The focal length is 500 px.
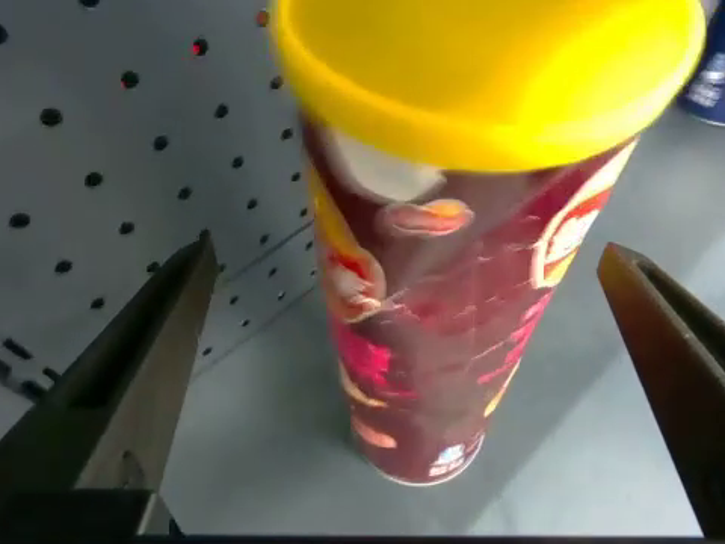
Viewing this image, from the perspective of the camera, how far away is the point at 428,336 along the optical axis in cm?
11.1

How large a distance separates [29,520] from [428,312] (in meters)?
0.072

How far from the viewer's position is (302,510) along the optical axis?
23.0 cm

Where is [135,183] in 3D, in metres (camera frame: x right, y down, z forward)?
(-0.087, -0.034, 0.192)

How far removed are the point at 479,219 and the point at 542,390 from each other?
0.205 metres

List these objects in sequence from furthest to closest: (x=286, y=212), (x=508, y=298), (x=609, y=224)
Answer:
(x=609, y=224) → (x=286, y=212) → (x=508, y=298)

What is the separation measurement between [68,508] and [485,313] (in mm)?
79

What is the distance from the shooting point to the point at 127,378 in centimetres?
8.4

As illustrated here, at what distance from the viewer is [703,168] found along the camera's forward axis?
34.3 centimetres

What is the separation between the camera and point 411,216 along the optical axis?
0.078 meters

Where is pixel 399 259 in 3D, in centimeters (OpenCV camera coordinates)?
(0.7, -0.2, 8.9)

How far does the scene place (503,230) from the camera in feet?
0.266

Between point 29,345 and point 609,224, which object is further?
point 609,224

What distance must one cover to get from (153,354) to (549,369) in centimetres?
22.3

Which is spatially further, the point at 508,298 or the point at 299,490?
the point at 299,490

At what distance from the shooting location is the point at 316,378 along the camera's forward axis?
0.268 m

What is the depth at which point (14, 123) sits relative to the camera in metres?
0.153
